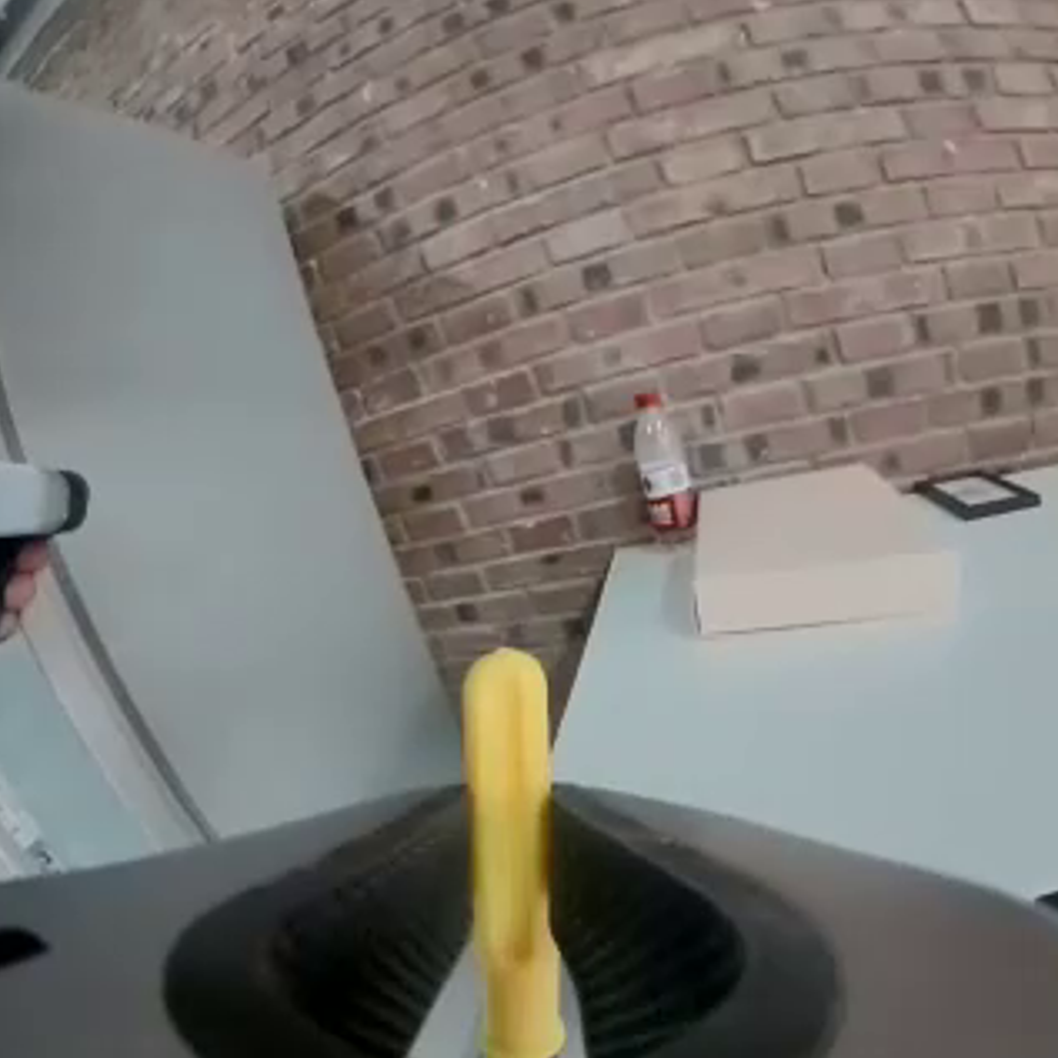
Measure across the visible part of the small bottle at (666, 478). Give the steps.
Physical size ≈ 19.0 cm
Edges: (651, 396), (676, 531)
Size in the image = √((676 − 651)² + (531 − 396)²) = 137 px
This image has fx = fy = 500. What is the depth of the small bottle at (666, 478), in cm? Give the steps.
Distance from the camera = focal length × physical size / size in the image = 500 × 19.0 / 137 = 69.3 cm
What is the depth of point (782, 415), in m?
0.68
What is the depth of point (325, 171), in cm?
71.0
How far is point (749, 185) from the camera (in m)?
0.58
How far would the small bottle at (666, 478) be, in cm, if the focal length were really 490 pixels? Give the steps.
Distance from the camera = focal length × physical size / size in the image = 490 × 19.0 / 137 = 68.0 cm
